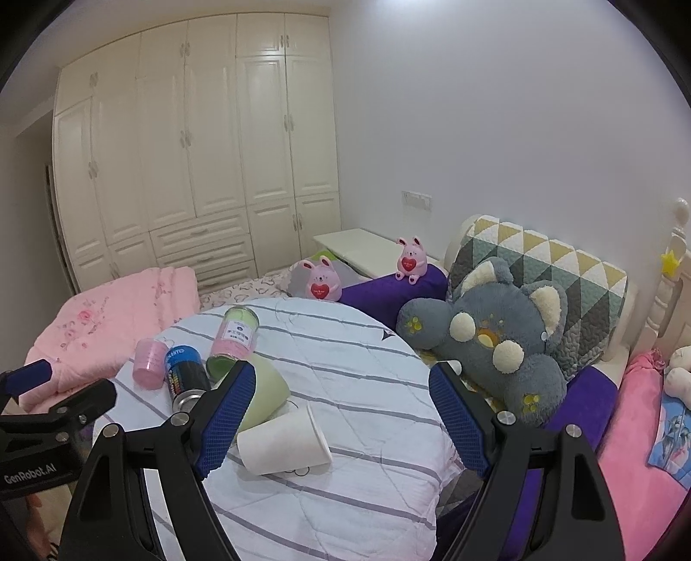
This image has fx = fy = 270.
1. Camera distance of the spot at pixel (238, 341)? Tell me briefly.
0.37 m from the camera.
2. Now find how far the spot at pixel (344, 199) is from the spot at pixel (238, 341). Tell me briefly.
The distance is about 1.91 m.
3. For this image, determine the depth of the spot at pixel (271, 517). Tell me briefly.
It's roughly 0.19 m from the lens.
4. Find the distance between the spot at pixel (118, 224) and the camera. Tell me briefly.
Depth: 1.40 m.
